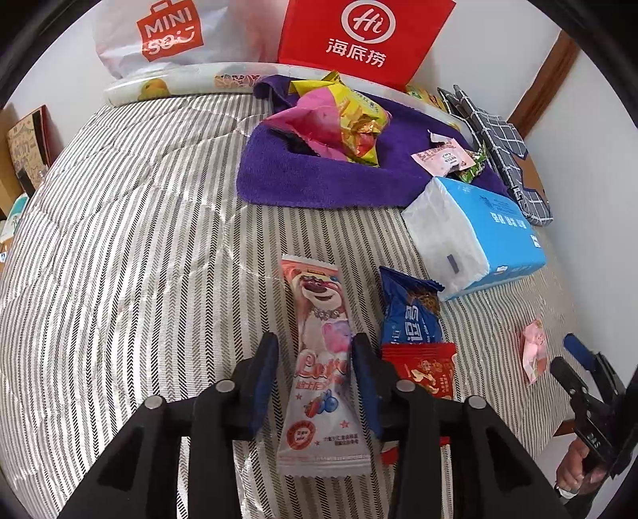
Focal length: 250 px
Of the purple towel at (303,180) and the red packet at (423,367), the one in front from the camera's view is the red packet.
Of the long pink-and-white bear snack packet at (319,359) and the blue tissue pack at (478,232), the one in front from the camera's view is the long pink-and-white bear snack packet.
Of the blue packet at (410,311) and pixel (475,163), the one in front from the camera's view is the blue packet at (410,311).
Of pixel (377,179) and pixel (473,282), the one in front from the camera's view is pixel (473,282).
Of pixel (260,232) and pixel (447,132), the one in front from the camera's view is pixel (260,232).
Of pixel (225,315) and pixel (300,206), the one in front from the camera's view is pixel (225,315).
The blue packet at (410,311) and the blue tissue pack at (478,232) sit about 7.5 cm from each other.
